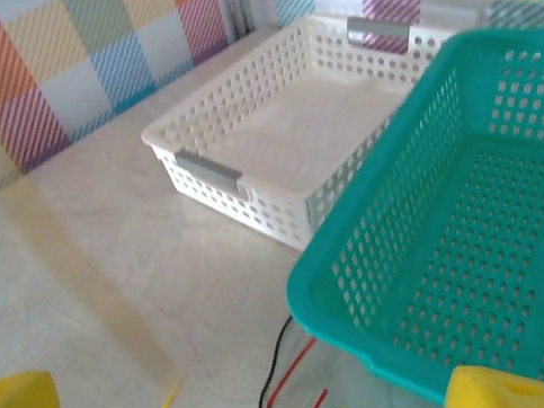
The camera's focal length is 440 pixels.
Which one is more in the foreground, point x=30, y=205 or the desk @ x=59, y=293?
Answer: desk @ x=59, y=293
